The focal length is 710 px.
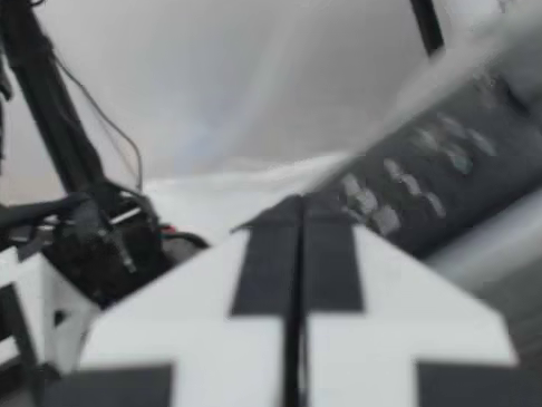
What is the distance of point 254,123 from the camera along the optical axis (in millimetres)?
907

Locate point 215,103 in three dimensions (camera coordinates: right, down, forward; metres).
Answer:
(-0.069, -0.126, 0.895)

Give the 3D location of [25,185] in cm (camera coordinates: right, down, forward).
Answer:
(-30.1, -2.2, 88.0)

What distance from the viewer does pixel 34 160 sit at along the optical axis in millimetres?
858

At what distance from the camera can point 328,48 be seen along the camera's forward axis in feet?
2.755

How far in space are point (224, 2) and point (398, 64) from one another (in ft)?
0.705

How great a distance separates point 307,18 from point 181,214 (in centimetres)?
31.0

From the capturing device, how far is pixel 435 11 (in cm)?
76.6

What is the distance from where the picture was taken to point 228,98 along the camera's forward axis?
35.06 inches

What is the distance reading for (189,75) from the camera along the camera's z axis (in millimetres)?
877

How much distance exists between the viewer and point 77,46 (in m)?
0.869

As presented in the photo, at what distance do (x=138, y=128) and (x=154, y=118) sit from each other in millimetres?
27

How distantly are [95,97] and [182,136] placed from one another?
119 mm

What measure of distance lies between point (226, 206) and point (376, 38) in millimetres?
289

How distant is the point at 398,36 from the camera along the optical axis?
82.1 cm

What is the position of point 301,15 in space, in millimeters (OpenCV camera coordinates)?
(35, -217, 821)

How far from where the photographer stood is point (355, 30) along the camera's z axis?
82.4cm

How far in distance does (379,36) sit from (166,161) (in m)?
0.324
